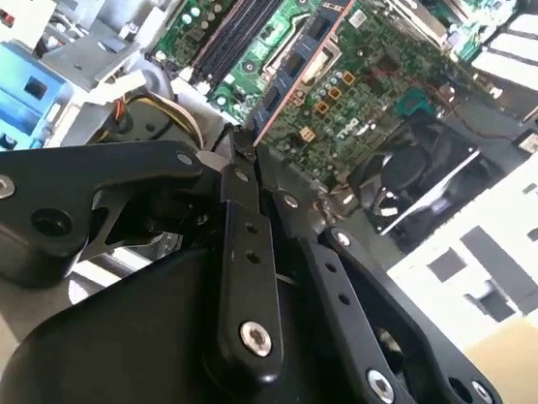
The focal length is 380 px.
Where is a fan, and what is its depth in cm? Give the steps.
Location: (414, 176)
Endpoints: (366, 212), (465, 139)
Apparent span = sqrt((465 - 366)**2 + (212 - 139)**2) = 123 px
Actual span ~ 9.1 cm
Distance from the camera = focal length * actual span / apparent span = 380 * 9.1 / 123 = 28.1 cm
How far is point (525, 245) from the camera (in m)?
0.477
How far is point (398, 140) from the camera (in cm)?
33.7
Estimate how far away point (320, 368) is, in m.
0.070
